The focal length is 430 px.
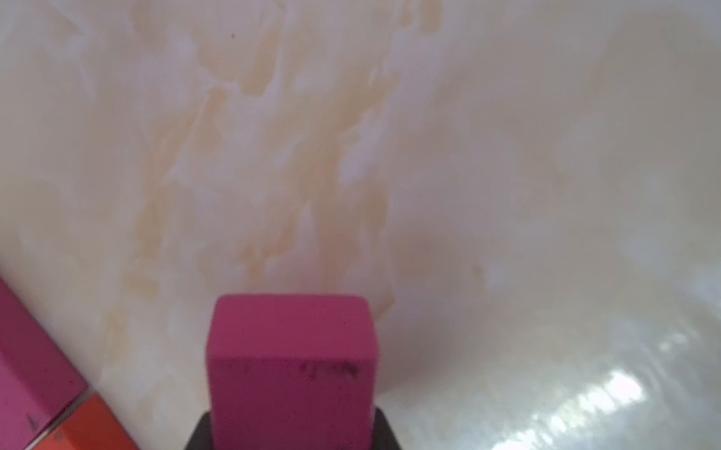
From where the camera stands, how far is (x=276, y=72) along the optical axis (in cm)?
9.2

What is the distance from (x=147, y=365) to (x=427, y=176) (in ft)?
0.30

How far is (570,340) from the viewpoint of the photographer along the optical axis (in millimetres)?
101

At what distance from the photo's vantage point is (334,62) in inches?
3.55

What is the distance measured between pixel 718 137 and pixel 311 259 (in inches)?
3.07

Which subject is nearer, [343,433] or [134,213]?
[343,433]

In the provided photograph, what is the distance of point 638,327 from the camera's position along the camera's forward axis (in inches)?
3.87

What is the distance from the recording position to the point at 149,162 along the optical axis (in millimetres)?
101

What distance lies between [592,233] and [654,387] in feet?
0.10

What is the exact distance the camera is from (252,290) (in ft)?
0.35

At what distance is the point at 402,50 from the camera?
0.290 ft

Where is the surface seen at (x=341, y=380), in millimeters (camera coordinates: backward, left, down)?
(-73, 4, 23)

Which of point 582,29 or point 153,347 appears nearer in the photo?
point 582,29

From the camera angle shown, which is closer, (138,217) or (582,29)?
(582,29)

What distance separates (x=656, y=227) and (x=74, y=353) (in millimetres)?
148

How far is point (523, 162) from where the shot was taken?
92mm

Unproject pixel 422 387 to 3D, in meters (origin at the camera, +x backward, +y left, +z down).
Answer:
(-0.108, -0.013, 0.035)

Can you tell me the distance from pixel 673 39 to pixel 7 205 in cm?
16.0

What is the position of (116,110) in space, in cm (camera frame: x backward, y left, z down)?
(-9.8, 6.2, -2.7)

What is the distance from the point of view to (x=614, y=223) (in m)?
0.09

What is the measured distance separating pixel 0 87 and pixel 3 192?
2.9cm
